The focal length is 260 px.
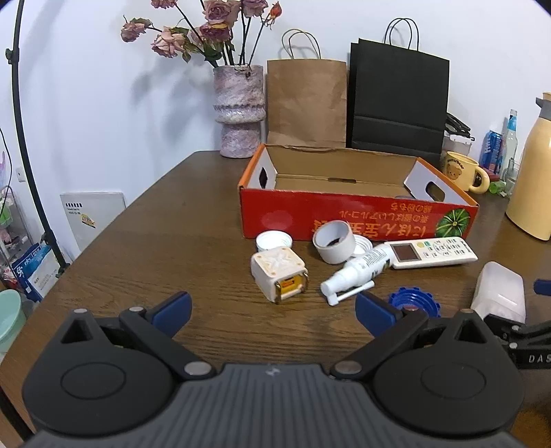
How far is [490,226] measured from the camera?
365 mm

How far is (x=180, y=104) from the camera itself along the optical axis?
0.670m

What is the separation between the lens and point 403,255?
27.6 centimetres

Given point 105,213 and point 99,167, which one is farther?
point 105,213

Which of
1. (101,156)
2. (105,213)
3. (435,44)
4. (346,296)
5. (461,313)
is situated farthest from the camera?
(105,213)

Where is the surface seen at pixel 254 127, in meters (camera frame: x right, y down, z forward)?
(-0.049, -0.256, 0.608)

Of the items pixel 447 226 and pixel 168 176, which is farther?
pixel 168 176

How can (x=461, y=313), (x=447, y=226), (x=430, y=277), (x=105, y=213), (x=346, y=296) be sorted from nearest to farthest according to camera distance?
(x=461, y=313)
(x=346, y=296)
(x=430, y=277)
(x=447, y=226)
(x=105, y=213)

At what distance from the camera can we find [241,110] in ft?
1.819

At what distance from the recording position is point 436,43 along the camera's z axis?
0.476m

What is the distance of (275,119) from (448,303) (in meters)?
0.577

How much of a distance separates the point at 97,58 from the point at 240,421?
101.9 centimetres

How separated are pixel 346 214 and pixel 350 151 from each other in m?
0.229

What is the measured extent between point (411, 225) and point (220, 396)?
0.312 meters

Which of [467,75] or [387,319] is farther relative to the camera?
[467,75]

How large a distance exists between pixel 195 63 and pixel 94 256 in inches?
23.79

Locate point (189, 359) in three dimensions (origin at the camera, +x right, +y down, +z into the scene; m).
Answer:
(-0.023, 0.036, 0.063)

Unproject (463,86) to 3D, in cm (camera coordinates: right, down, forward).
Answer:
(57.3, -43.4, 52.7)

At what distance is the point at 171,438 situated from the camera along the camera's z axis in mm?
34

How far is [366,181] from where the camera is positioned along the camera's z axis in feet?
1.631

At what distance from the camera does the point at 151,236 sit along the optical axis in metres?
0.328

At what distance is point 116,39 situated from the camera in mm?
543

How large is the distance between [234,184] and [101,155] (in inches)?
26.21
